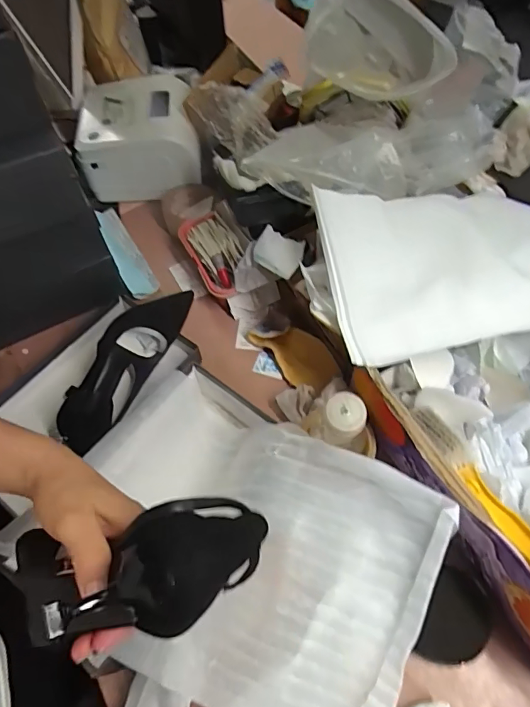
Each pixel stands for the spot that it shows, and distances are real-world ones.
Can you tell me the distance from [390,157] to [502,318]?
26.7 centimetres

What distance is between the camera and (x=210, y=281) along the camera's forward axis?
712 millimetres

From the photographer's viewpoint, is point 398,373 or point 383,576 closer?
point 383,576

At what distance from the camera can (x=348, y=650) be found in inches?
16.55

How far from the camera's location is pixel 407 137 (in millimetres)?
655

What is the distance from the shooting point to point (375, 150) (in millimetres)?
621

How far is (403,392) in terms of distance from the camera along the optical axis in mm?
615

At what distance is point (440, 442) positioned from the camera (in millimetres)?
512

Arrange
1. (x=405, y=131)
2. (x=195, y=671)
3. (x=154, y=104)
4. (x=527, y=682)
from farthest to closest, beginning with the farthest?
(x=154, y=104)
(x=405, y=131)
(x=527, y=682)
(x=195, y=671)

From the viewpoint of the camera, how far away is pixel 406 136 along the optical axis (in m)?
0.655

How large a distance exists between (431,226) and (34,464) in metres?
0.516

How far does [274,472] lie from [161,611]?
0.229 meters

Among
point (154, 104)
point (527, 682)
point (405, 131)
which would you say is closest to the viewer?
point (527, 682)

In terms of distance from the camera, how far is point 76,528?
0.298 m

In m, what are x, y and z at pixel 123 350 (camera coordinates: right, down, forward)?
(-0.190, -0.004, 0.634)

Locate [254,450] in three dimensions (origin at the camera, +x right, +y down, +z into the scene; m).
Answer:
(-0.012, 0.107, 0.520)

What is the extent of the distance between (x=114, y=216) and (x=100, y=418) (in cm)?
37.4

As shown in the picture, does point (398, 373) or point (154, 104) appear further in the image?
point (154, 104)

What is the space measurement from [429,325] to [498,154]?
29.7 cm

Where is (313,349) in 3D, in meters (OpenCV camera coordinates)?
(0.069, -0.006, 0.673)

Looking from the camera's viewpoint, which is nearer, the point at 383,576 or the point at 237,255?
the point at 383,576

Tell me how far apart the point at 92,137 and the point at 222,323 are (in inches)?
13.79

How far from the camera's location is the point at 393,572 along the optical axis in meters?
0.440
